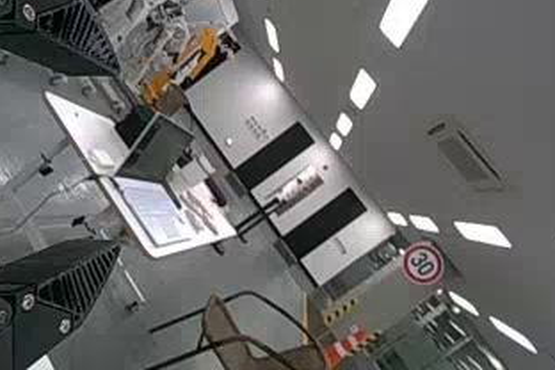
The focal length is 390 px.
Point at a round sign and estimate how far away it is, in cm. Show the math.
Location: (424, 260)
Edges: (424, 242), (424, 283)
Size in pixels = 283 − 242 = 41 px
Physical size ≈ 45.5 cm
Depth = focal length × physical size / size in pixels = 390 × 45.5 / 41 = 432.8 cm
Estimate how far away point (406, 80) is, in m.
4.029
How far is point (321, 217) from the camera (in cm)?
941.4
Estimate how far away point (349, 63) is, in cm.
505.2
